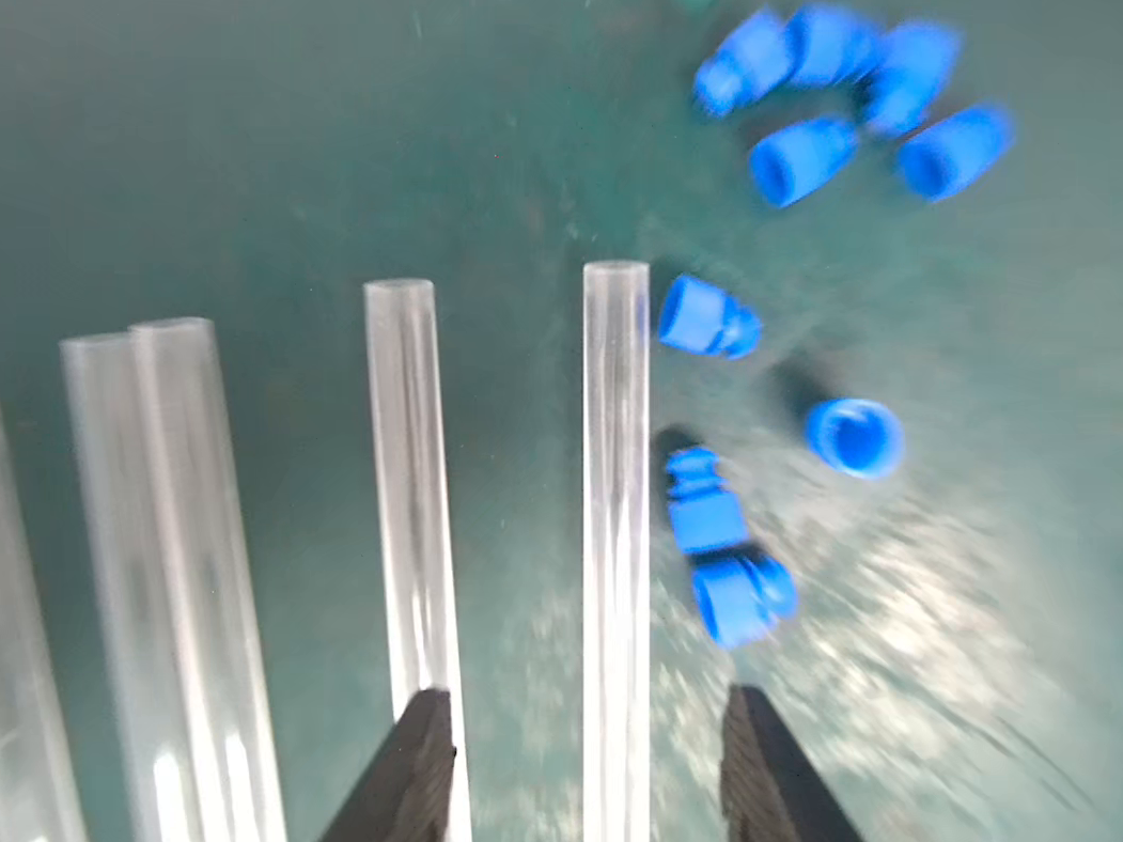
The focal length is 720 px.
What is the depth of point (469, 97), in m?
0.174
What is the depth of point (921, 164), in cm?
16.8
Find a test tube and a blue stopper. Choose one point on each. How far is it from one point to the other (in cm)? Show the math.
Test tube: at (394, 300), depth ≈ 17.0 cm
Blue stopper: at (807, 150), depth ≈ 16.2 cm
Difference across the image ≈ 10.0 cm
Depth difference = 17.0 − 16.2 = 0.8 cm
Total distance = √(difference across the image² + depth difference²) = √(10.0² + 0.8²) = 10.0 cm
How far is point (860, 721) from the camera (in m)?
0.169
